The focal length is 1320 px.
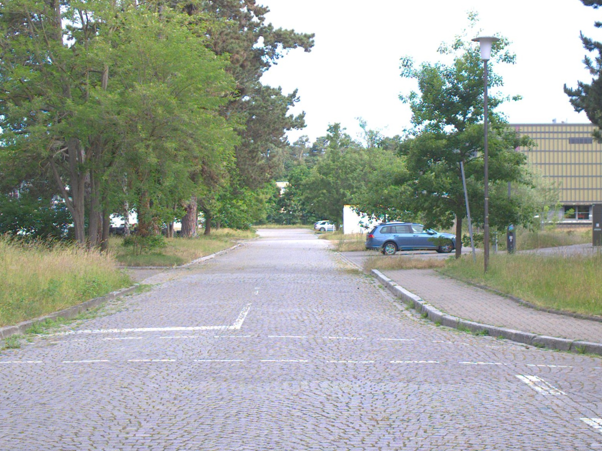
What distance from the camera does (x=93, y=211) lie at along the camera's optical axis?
4629cm

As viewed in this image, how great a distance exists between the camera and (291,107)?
78.5 meters

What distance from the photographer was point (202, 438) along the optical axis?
29.6 feet

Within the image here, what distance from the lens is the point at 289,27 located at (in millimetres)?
57140

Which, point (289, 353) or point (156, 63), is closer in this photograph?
point (289, 353)

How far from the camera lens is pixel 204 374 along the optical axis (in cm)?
1270

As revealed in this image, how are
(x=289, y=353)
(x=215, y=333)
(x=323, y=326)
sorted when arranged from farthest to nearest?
1. (x=323, y=326)
2. (x=215, y=333)
3. (x=289, y=353)

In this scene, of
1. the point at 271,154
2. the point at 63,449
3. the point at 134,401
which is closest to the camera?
the point at 63,449

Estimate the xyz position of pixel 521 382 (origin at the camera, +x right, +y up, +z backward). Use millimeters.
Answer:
(2068, -1463, -12427)

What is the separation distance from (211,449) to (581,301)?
43.1 feet

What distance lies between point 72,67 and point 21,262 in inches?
821

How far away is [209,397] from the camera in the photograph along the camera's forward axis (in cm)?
1099

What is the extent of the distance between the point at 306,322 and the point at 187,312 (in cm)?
292

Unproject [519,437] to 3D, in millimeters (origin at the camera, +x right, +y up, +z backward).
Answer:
(1508, -1457, -9181)

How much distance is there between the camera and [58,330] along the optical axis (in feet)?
62.3

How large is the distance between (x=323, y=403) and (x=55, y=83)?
35090 millimetres

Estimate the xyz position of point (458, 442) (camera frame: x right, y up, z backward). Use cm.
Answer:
(107, -147, -902)

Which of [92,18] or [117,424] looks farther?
[92,18]

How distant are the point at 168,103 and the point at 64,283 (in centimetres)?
2343

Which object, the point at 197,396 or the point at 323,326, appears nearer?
the point at 197,396

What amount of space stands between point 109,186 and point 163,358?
108 ft

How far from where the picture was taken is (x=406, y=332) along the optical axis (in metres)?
18.2

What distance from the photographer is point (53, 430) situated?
9341 millimetres
